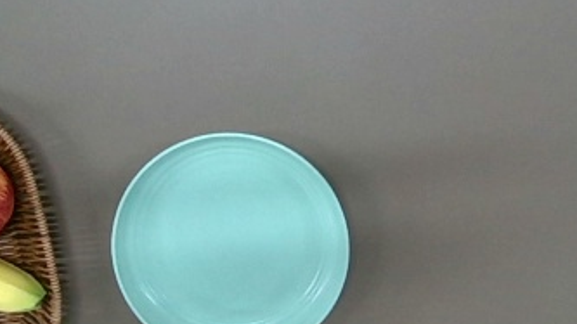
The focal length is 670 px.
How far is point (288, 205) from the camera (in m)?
0.574
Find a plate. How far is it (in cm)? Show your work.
Pixel: (231, 231)
Opposite edges: (113, 247), (349, 247)
Size in the image = 349 - 113 = 236 px
Actual size ≈ 19.7 cm
Depth = focal length * actual size / size in the image = 670 * 19.7 / 236 = 55.9 cm
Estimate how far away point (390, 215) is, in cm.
58.0
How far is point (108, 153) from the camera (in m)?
0.571
